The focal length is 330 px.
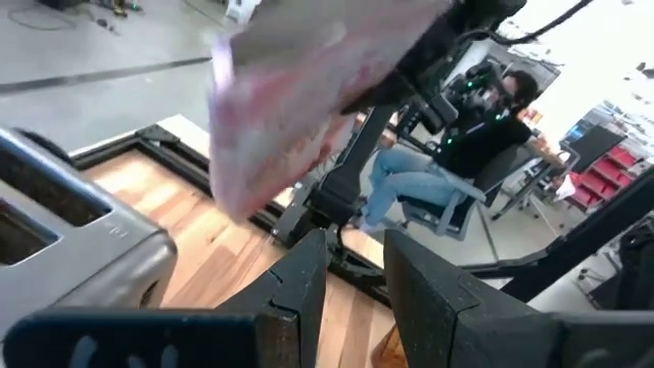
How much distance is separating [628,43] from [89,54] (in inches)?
221.46

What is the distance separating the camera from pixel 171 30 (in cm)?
362.0

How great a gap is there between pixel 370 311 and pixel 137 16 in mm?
4061

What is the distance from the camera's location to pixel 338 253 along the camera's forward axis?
662 mm

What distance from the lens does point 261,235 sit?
0.625m

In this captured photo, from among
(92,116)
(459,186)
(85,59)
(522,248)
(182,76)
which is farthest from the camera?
(522,248)

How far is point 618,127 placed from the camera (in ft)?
13.459

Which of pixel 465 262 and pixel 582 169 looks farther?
pixel 582 169

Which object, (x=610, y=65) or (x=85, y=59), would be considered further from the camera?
(x=610, y=65)

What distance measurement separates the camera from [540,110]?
437.9 centimetres

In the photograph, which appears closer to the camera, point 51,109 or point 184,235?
point 184,235

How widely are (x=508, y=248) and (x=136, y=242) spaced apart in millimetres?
3810

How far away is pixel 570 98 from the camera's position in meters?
4.233

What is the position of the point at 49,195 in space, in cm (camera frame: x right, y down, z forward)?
(-24.7, 0.8, 28.9)

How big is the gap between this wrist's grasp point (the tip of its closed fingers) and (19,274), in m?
0.230

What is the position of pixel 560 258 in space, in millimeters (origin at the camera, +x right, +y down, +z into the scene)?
(370, 114, 524)

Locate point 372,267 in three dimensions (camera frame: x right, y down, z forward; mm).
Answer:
(89, 167, 685)

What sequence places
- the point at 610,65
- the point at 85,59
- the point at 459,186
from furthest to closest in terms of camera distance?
the point at 610,65
the point at 85,59
the point at 459,186

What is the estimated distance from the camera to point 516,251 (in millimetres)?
3472

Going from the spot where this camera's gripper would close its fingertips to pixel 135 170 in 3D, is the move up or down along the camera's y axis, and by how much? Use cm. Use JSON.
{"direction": "up", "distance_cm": 4.9}

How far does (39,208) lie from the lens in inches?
9.69

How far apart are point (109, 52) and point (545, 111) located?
16.309ft

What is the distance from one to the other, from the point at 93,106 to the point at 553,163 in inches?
168.15

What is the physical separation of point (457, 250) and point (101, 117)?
109.37 inches

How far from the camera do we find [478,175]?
1687 mm

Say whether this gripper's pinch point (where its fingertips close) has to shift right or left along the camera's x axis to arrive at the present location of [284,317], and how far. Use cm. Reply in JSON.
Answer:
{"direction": "left", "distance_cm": 1.7}

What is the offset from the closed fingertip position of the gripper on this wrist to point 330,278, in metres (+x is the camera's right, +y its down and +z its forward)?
(-0.008, 0.156, 0.520)
